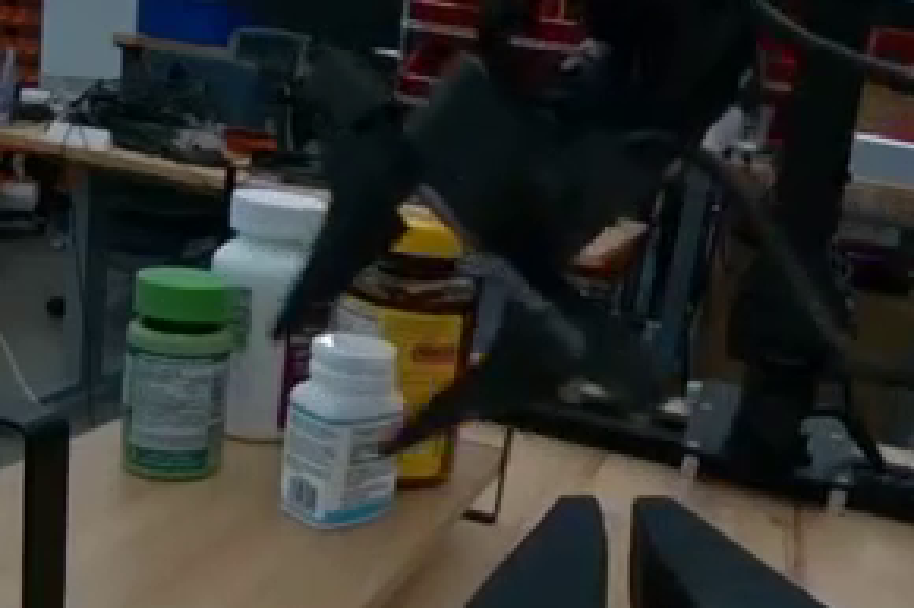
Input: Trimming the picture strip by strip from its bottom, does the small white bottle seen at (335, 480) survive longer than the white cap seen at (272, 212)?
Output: no
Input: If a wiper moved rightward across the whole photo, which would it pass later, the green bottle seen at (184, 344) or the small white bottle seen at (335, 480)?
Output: the small white bottle
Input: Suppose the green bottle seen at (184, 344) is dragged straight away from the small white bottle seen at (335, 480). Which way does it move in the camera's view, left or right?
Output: left
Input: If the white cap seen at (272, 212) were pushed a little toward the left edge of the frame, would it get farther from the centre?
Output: yes
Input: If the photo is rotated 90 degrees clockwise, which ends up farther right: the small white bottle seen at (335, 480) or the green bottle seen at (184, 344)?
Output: the green bottle
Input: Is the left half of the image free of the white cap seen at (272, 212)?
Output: no
